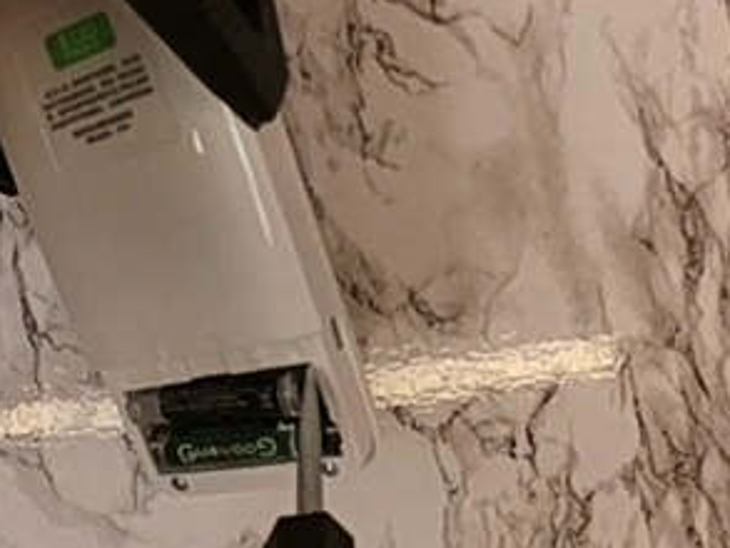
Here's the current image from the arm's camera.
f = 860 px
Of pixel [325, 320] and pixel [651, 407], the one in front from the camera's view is pixel [325, 320].
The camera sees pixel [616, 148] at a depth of 29.3 cm.
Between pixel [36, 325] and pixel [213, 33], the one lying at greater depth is pixel [36, 325].
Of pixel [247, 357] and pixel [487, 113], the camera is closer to pixel [247, 357].
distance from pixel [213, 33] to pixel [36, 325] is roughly 16.2 cm
